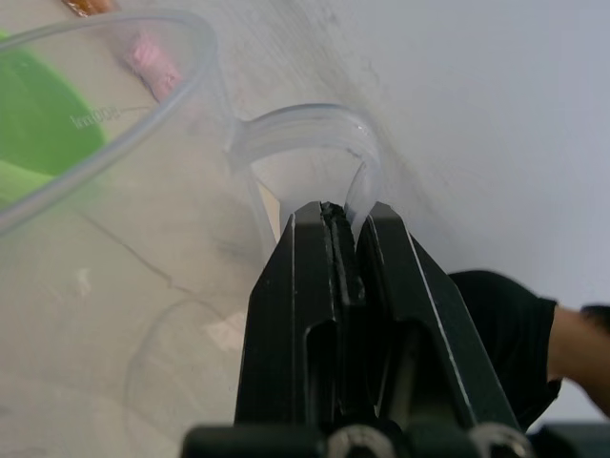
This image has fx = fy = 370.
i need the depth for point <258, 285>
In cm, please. 6.9
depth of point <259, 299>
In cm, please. 6.9
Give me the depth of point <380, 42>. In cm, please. 60.0
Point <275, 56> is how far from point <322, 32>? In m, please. 0.084
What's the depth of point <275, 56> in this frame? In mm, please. 615
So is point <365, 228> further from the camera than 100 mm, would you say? no
